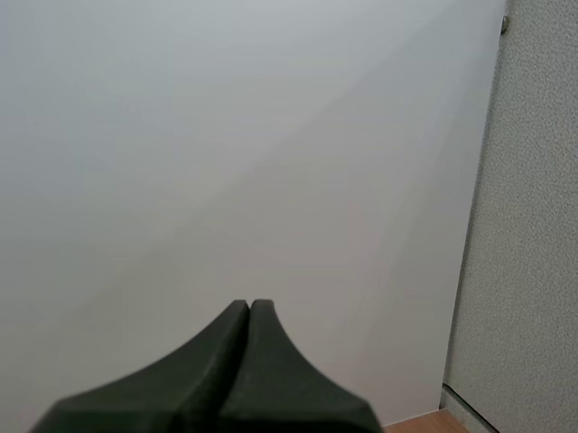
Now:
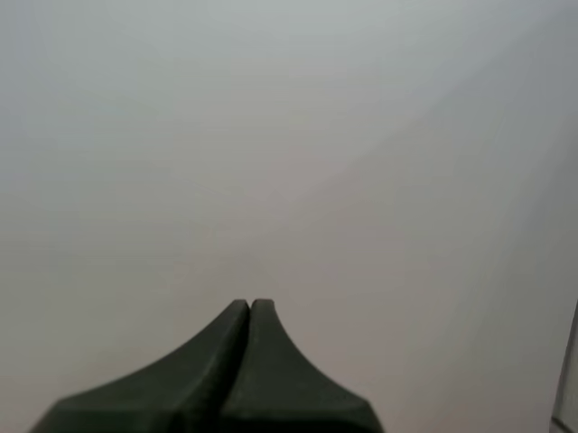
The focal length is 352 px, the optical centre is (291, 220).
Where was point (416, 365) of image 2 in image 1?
[323, 352]
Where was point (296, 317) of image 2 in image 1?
[199, 323]
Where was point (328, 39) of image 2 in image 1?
[209, 26]
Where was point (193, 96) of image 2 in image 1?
[51, 87]
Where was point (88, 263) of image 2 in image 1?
out of view
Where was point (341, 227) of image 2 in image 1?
[239, 227]
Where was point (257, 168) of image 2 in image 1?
[140, 169]
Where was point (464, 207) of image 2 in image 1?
[358, 199]
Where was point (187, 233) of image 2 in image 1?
[61, 246]
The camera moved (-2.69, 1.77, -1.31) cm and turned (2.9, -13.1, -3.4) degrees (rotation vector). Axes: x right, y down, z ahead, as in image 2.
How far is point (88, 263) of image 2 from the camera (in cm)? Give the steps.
In image 1: out of view, so can't triangulate
Depth by eye ≈ 39.2 cm
